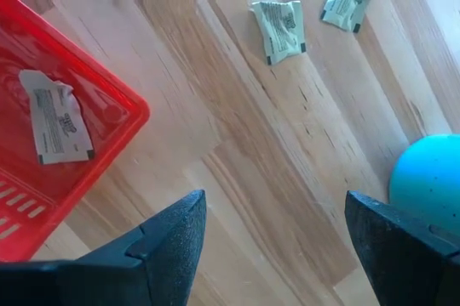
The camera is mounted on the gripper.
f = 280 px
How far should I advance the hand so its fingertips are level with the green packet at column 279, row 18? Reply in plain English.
Still 12.6 cm.
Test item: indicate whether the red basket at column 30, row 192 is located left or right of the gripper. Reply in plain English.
Left!
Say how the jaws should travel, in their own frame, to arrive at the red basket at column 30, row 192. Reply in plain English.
Shift 16.4 cm left, 3.5 cm down and 7.0 cm forward.
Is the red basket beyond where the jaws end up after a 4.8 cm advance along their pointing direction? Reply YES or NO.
YES
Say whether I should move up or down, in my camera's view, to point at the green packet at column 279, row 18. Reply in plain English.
Direction: up.
